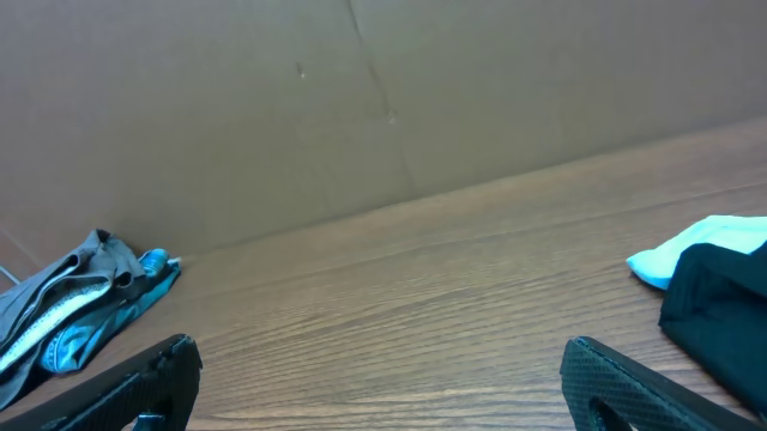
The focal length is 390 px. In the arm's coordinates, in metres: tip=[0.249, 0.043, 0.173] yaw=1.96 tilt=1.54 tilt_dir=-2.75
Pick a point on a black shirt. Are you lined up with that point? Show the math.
Black shirt: at (719, 313)
Spot straight below the gripper: below the picture
Gap right in the picture ≈ 0.187 m
Gap up in the picture ≈ 0.139 m
Picture right, in the arm's axes = (cos(yaw), sin(yaw)) = (cos(1.96), sin(1.96)) = (-0.379, 0.925)
Picture up, in the arm's axes = (-sin(yaw), cos(yaw)) = (-0.925, -0.379)
Move = gap right · picture right + gap up · picture up = 0.187 · (-0.379, 0.925) + 0.139 · (-0.925, -0.379) = (-0.199, 0.120) m
New position = tip + move = (0.249, 0.043) + (-0.199, 0.120) = (0.050, 0.163) m
Distance to move = √((-0.199)² + 0.120²) = 0.232 m
Lined up (within 0.02 m)? 0.232 ≥ 0.02, so no
